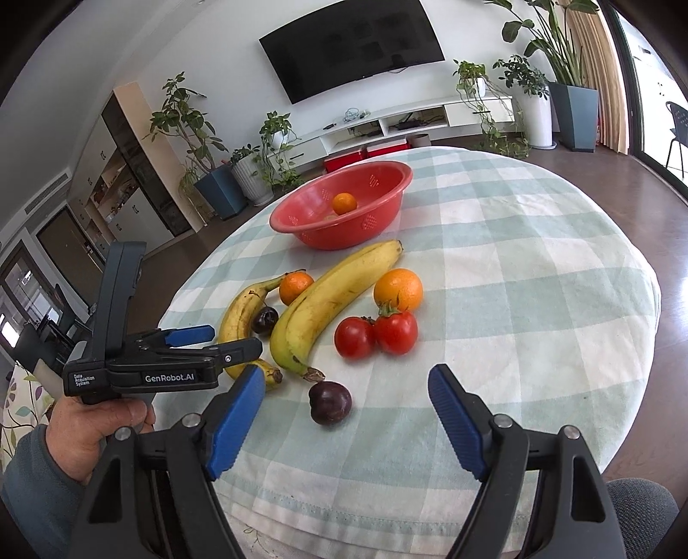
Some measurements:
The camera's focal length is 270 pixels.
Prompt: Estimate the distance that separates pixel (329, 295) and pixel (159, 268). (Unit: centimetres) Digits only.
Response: 311.5

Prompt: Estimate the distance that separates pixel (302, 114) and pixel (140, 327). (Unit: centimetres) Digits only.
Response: 226.3

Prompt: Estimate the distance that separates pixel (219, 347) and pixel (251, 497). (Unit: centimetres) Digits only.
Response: 11.3

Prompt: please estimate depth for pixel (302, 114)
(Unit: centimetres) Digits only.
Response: 187.2

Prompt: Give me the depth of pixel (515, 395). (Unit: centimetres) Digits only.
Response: 12.7

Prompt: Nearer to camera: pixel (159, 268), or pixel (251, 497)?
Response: pixel (251, 497)

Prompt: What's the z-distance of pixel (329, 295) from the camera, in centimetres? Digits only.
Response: 22.4

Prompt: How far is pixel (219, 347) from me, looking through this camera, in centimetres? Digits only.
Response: 17.7

